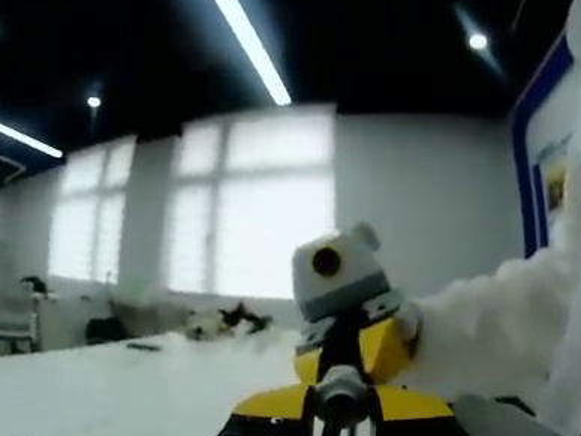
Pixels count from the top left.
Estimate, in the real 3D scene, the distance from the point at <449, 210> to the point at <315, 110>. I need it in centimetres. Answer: 141
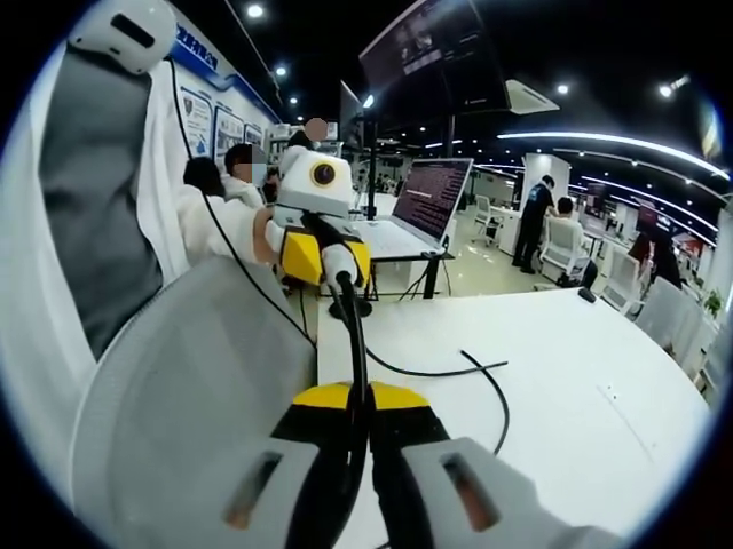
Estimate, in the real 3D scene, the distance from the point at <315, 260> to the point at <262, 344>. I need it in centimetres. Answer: 21
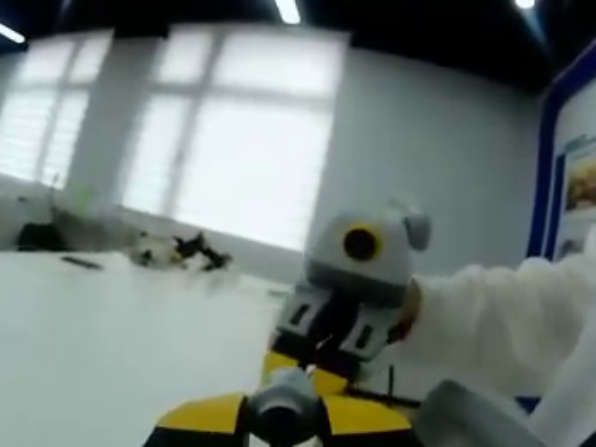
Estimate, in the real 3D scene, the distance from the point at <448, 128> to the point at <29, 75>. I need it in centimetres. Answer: 401
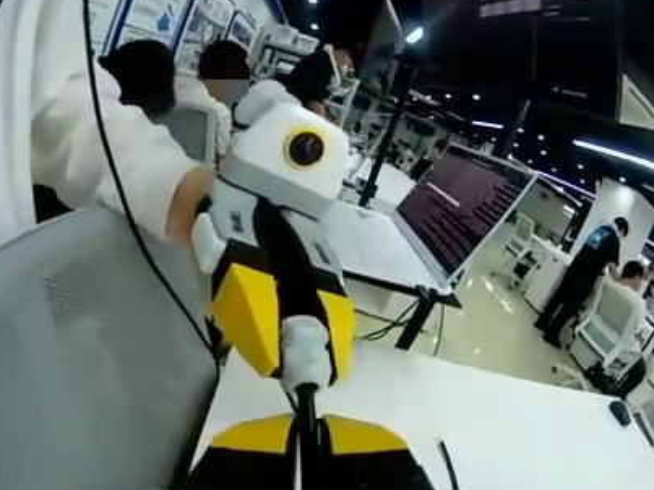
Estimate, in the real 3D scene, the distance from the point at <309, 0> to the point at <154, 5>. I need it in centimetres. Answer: 286
